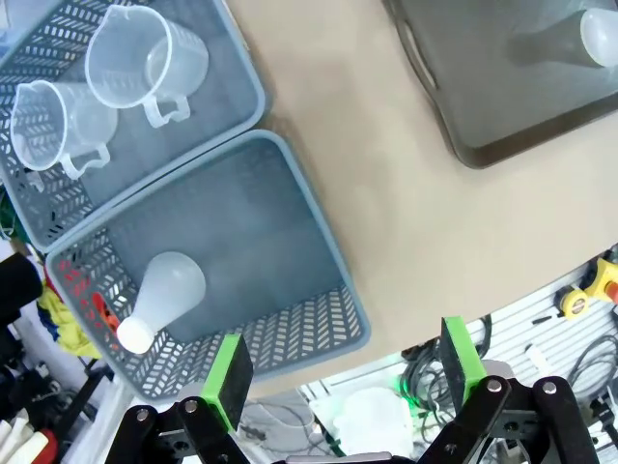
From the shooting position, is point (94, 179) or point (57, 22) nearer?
point (57, 22)

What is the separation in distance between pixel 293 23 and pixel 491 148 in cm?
26.8

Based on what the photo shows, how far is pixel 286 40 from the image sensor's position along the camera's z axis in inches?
13.68

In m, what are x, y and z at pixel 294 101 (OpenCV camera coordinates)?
(-0.018, -0.152, 0.372)

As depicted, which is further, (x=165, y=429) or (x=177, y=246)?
(x=177, y=246)

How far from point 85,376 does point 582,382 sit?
2.42m

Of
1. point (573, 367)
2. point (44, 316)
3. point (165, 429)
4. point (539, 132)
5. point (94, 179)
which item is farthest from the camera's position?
point (44, 316)

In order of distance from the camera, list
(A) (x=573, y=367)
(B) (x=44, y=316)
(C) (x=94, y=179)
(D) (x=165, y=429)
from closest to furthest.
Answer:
(D) (x=165, y=429), (C) (x=94, y=179), (A) (x=573, y=367), (B) (x=44, y=316)

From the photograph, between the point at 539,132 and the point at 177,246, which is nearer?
the point at 539,132

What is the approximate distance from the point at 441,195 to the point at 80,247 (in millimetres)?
450

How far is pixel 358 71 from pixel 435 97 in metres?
0.09

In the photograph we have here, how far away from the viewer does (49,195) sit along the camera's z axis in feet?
1.12

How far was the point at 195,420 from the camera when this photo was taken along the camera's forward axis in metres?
0.09

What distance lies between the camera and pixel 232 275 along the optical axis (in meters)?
0.44

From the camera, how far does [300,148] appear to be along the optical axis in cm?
39.1

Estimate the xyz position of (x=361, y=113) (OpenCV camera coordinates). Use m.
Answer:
(0.056, -0.138, 0.374)

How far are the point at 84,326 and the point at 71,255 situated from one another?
8.6cm

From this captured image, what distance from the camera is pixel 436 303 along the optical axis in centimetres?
45.3

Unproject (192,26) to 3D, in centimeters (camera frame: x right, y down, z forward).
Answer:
(-13.7, -24.3, 33.8)

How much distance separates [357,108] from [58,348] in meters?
2.23

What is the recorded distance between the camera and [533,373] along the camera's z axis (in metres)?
0.67

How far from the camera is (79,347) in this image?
4.235ft

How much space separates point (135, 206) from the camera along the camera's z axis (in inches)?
16.12
